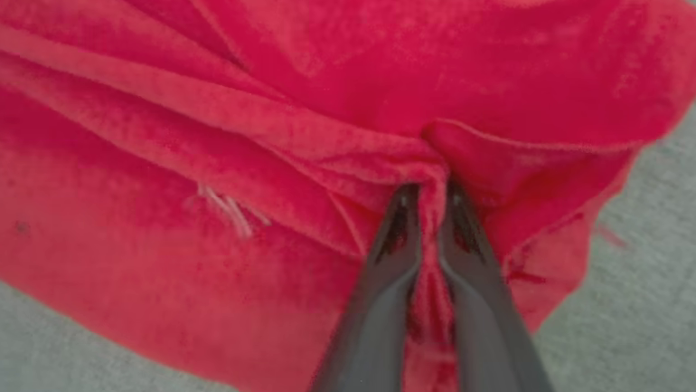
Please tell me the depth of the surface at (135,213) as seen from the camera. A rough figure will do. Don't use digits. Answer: Twelve centimetres
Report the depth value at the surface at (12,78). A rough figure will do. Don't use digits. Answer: Eleven centimetres
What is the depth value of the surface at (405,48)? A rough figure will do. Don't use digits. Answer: Ten centimetres
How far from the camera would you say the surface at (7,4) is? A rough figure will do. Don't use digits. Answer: Eleven centimetres
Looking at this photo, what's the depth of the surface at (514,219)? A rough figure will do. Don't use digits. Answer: Ten centimetres
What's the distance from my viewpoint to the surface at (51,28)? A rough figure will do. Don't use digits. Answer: Eleven centimetres
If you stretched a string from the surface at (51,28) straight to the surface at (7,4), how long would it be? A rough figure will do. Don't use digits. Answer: One centimetre
